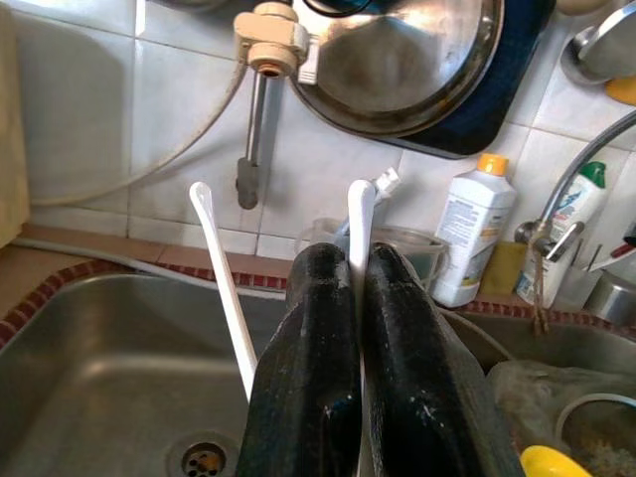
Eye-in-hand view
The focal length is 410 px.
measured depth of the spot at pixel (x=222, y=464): 47.8 centimeters
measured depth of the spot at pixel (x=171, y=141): 54.8 centimeters
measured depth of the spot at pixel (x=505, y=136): 61.2 centimeters
